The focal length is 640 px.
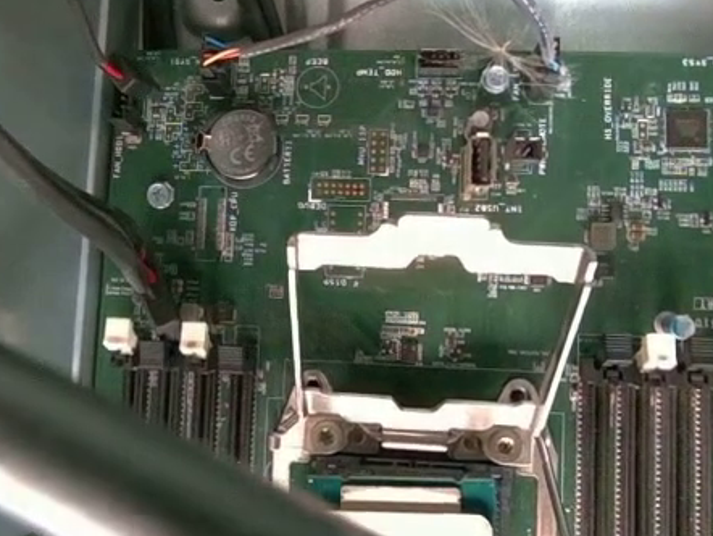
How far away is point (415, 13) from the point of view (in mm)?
197

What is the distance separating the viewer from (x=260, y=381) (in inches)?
6.94

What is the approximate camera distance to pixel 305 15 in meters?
0.20

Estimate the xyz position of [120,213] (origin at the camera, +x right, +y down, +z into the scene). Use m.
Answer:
(-0.055, -0.013, 0.144)

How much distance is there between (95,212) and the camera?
13.0 centimetres

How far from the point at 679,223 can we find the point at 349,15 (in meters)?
0.10

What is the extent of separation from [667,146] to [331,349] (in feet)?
0.35

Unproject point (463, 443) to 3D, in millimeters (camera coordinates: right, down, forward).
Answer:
(28, 45, 168)

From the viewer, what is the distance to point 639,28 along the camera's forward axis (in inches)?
7.80

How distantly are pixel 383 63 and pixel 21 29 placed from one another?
0.311ft

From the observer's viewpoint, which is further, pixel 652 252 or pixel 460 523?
pixel 652 252

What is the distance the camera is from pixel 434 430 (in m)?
0.17

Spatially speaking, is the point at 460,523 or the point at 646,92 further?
the point at 646,92

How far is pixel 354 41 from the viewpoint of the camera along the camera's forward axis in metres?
0.20

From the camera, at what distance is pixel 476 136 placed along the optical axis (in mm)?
167

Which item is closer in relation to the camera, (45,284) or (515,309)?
(45,284)

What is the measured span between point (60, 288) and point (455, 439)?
0.11 metres

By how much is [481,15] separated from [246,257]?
10.4 centimetres

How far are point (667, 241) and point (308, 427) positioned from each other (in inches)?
4.27

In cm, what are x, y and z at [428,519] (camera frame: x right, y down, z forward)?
(1.6, 5.8, 14.8)

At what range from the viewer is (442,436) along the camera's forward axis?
16.8 cm
